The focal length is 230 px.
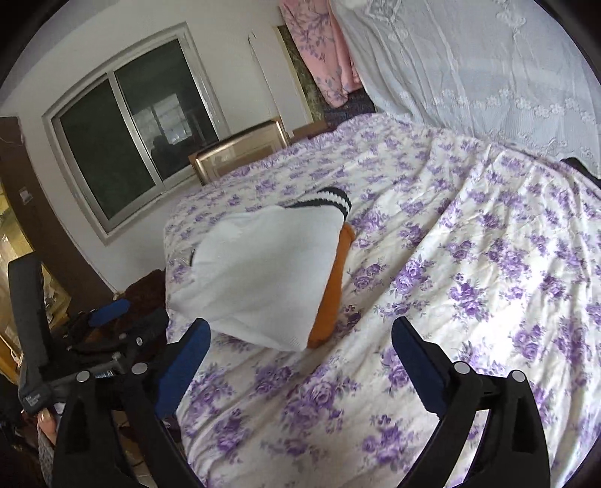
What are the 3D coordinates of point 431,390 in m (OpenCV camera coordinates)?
(0.048, 0.051, 0.066)

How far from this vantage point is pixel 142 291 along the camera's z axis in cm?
59.3

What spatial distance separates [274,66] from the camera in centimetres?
117.6

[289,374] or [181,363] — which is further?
[289,374]

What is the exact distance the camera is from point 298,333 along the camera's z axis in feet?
0.612

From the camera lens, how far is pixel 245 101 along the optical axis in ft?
4.169

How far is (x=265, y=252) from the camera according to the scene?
0.251 metres

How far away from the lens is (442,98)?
0.556m

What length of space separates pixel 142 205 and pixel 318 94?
1516 millimetres

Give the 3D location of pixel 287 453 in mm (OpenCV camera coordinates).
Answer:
(-13, 175, 148)

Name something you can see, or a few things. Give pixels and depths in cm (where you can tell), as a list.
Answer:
- window [139, 124]
- flowered bedspread [488, 282]: 20.9 cm

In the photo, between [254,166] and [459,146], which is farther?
[254,166]

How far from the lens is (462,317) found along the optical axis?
0.637 feet

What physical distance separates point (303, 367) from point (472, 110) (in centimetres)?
85.0

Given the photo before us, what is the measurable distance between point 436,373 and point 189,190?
5.632 ft

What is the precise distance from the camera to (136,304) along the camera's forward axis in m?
0.562

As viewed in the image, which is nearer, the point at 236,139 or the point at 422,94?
the point at 422,94

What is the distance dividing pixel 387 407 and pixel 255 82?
1704mm
